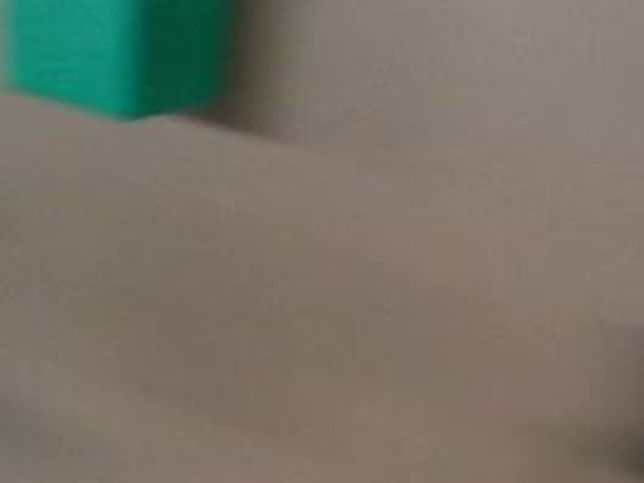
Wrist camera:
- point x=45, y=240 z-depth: 38.0 centimetres
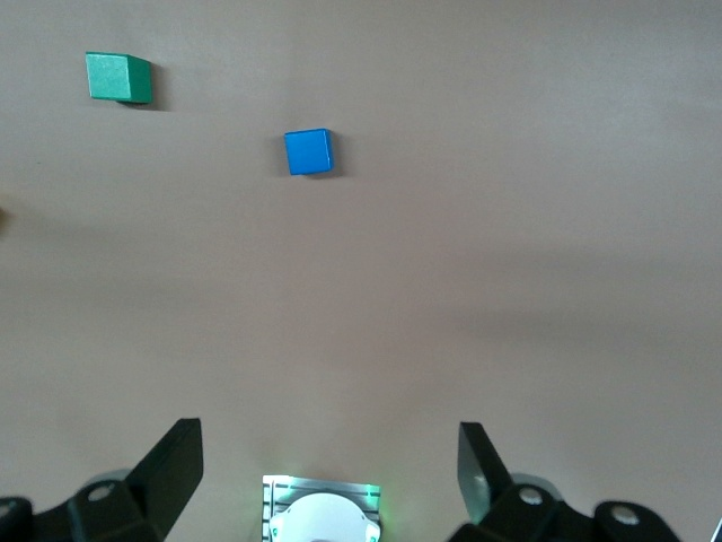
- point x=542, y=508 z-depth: 10.0 centimetres
